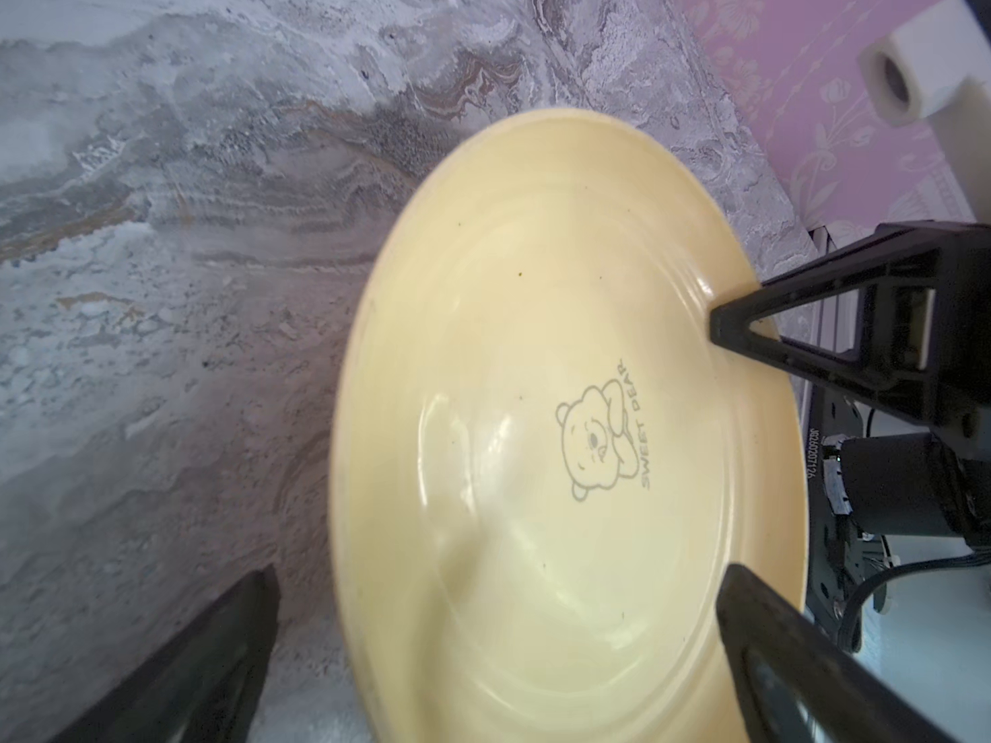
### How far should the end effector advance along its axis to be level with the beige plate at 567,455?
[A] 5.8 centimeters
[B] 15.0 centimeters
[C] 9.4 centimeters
A

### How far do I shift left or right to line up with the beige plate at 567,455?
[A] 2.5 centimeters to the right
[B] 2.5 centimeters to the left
A

